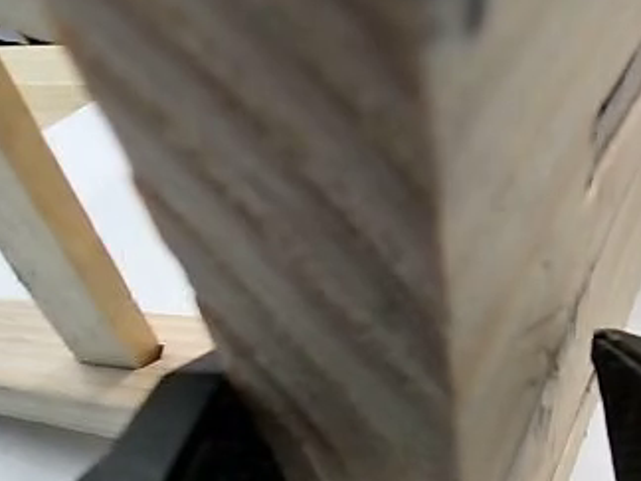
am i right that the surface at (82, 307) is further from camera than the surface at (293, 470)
yes
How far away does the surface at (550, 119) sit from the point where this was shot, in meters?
approx. 0.060 metres
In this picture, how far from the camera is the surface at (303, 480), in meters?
approx. 0.080 metres
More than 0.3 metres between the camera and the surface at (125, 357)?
no
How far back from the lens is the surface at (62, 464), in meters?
approx. 0.206 metres
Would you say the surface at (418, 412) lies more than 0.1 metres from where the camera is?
no
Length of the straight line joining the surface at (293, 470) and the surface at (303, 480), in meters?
approx. 0.002 metres
